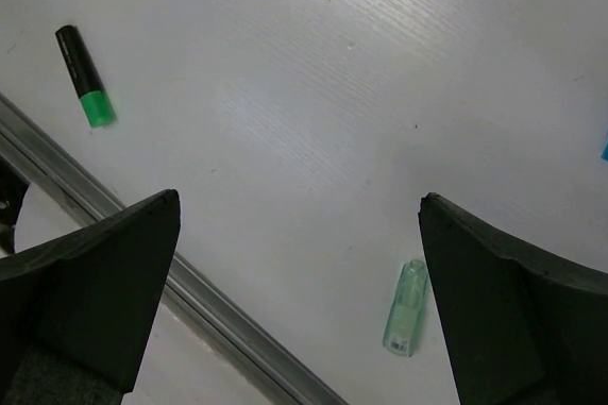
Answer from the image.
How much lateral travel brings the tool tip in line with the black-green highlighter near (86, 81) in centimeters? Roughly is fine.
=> Left 23 centimeters
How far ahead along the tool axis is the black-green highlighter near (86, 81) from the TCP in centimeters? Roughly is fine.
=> Roughly 24 centimeters
